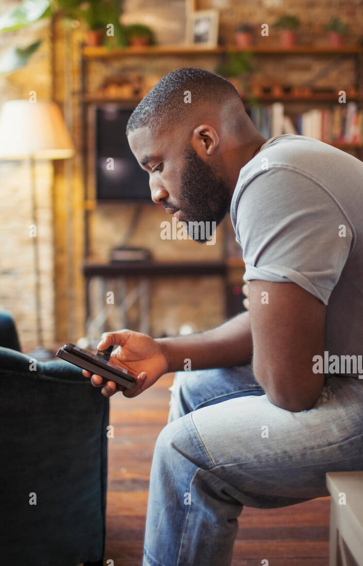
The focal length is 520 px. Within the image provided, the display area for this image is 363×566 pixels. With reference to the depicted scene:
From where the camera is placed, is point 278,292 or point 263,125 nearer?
point 278,292

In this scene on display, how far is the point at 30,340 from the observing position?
403 centimetres

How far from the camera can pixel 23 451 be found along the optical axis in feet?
3.96

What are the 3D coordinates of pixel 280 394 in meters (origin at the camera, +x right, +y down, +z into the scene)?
(0.16, 0.18, 0.88)

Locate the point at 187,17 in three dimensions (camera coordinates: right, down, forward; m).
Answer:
(0.05, -1.98, 3.81)

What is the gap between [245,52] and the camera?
370 cm

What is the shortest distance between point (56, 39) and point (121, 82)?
2.01 ft

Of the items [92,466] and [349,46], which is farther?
[349,46]

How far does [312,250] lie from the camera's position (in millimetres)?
806

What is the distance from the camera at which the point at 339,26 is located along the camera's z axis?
371cm

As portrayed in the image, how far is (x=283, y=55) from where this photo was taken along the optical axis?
12.8 ft

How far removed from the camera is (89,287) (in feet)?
12.9

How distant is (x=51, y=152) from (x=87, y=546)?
2760 mm

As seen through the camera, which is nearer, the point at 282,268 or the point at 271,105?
the point at 282,268

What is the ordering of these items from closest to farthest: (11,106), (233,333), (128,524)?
(233,333) < (128,524) < (11,106)

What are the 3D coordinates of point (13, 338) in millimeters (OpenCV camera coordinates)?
(-636, 210, 2009)

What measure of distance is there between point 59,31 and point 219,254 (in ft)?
6.85

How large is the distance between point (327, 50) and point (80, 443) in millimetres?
3469

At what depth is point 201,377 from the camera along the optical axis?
50.9 inches

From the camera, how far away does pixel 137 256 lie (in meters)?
3.78

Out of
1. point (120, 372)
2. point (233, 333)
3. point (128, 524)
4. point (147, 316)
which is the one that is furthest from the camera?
point (147, 316)

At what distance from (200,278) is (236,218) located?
318 centimetres

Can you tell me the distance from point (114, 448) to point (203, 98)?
1650 mm
